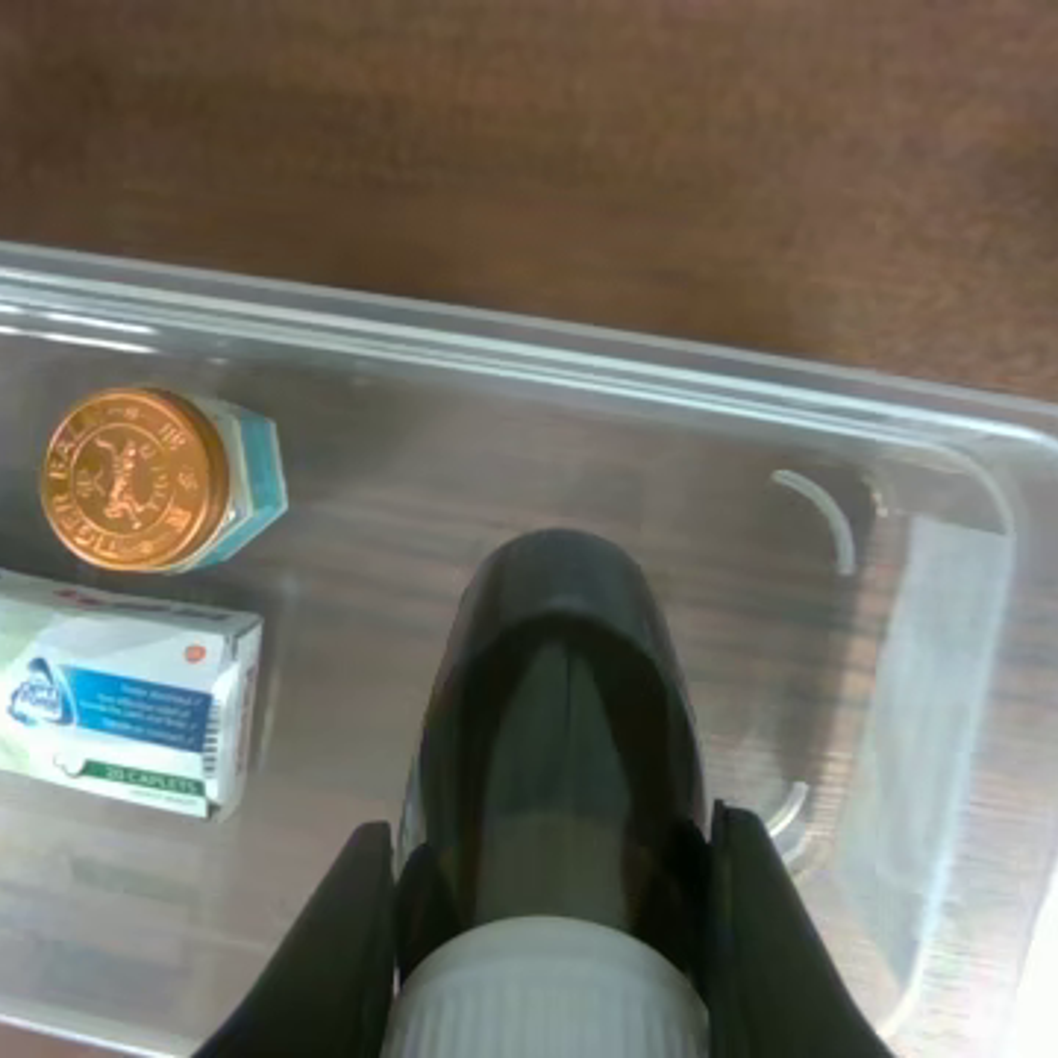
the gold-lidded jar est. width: 4.0 cm
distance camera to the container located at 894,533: 23.8 cm
